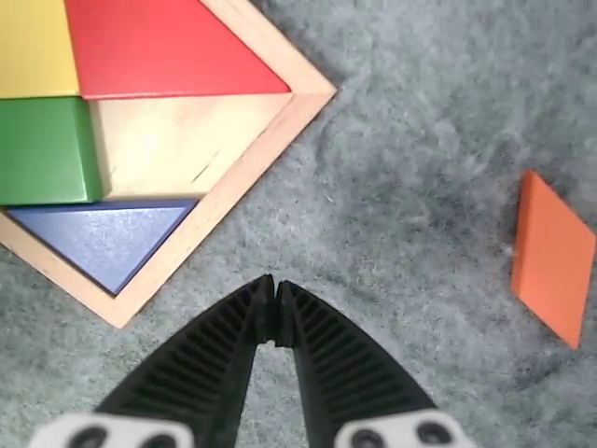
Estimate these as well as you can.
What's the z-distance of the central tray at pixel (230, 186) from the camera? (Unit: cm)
14.7

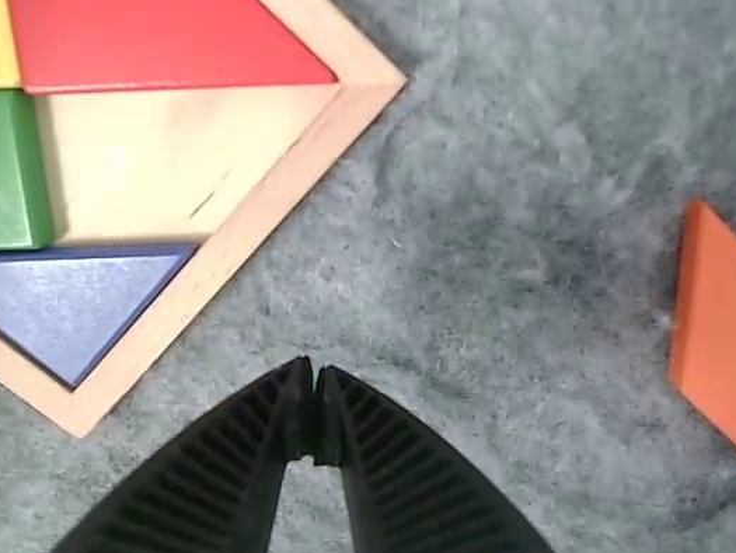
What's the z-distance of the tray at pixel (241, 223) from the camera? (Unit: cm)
14.7

